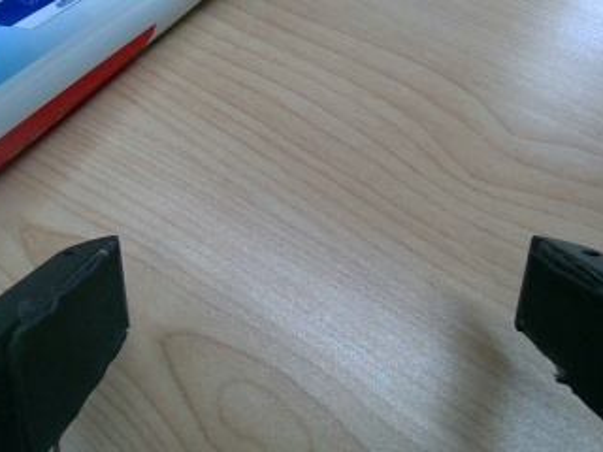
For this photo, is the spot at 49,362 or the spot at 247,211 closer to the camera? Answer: spot at 49,362
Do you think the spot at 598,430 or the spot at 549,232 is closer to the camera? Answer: spot at 598,430
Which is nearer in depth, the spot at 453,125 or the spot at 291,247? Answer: spot at 291,247
